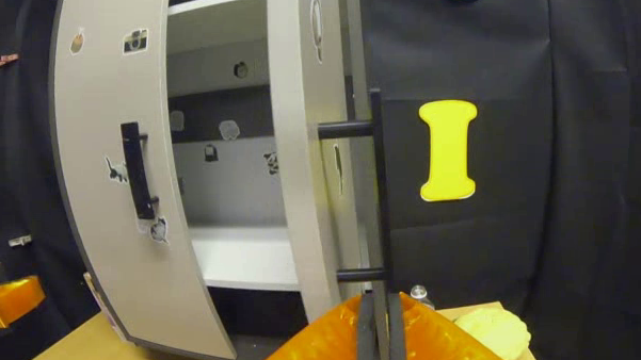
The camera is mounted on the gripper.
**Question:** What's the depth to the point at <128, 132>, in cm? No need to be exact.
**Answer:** Approx. 40 centimeters

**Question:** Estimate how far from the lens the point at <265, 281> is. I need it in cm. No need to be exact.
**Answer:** Approx. 50 centimeters

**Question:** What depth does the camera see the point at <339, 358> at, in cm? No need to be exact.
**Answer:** Approx. 9 centimeters

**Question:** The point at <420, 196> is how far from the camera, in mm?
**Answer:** Approx. 883 millimeters

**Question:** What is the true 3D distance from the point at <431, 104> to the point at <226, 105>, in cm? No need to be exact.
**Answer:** Approx. 50 centimeters

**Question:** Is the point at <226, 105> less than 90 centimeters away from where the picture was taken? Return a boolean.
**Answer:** True

